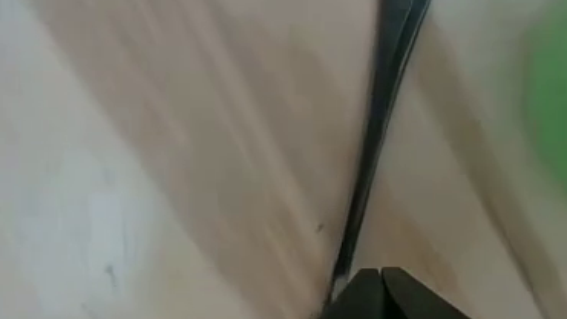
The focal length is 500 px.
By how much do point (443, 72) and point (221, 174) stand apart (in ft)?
0.258

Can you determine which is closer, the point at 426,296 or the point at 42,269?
the point at 426,296

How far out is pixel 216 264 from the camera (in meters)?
0.156

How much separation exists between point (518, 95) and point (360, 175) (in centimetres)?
6.0

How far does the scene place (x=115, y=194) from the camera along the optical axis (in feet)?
0.515

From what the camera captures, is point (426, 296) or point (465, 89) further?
point (465, 89)

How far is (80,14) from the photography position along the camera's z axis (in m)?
0.159

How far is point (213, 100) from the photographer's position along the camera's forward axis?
0.521ft

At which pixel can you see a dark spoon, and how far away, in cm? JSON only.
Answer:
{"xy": [382, 92], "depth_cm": 15.9}

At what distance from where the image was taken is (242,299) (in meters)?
0.156

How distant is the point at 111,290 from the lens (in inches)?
6.12

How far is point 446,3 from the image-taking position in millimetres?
162

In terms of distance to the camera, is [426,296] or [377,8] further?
[377,8]

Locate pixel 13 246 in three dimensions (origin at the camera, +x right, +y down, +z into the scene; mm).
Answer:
(-80, 26, 156)

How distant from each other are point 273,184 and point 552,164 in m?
0.093

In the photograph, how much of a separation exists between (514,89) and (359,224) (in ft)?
0.226

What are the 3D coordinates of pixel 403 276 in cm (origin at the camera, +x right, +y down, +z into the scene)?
(2.5, 2.4, 9.8)

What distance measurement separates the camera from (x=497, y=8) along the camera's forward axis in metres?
0.162
